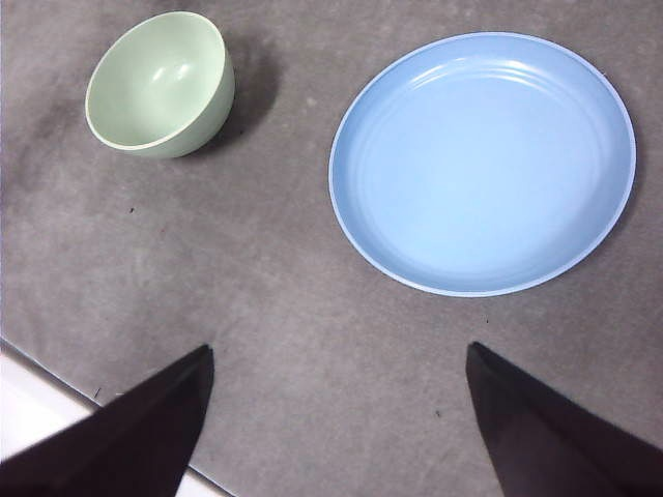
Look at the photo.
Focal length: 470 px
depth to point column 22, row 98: 52.5 cm
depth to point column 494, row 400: 10.3 cm
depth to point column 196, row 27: 40.3 cm
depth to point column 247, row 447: 32.6 cm
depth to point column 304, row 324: 34.3 cm
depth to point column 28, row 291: 43.0 cm
